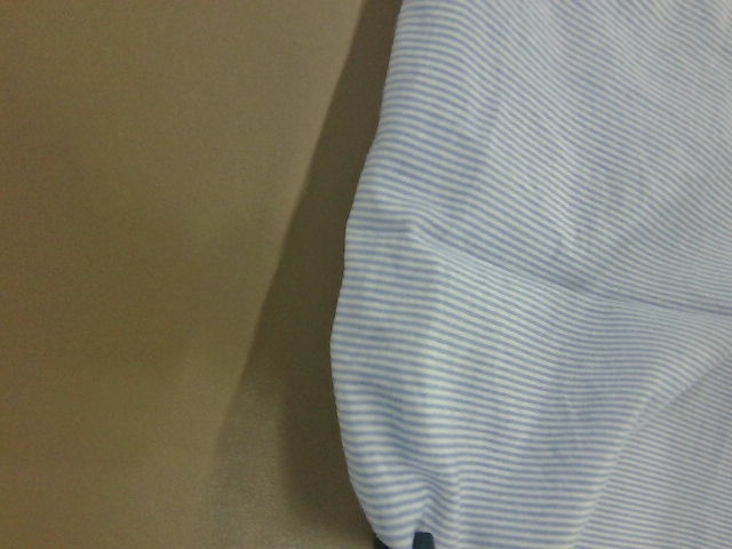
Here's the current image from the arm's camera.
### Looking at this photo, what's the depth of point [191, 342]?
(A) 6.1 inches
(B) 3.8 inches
A

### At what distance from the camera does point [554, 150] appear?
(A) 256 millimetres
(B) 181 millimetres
B

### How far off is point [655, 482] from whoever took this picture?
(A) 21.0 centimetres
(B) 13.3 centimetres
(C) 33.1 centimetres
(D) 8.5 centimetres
A

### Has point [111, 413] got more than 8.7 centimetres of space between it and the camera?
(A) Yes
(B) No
A

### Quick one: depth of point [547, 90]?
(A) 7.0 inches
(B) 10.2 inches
A

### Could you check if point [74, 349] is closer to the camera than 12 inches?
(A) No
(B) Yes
B

